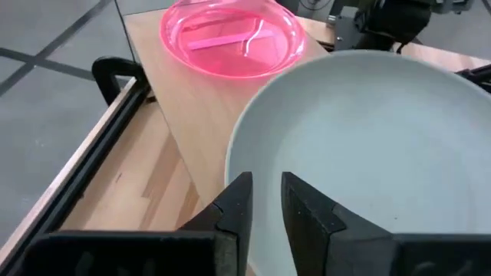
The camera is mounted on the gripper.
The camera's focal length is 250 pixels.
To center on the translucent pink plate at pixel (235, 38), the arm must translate left.
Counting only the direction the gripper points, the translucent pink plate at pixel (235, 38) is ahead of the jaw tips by 0.201 m.
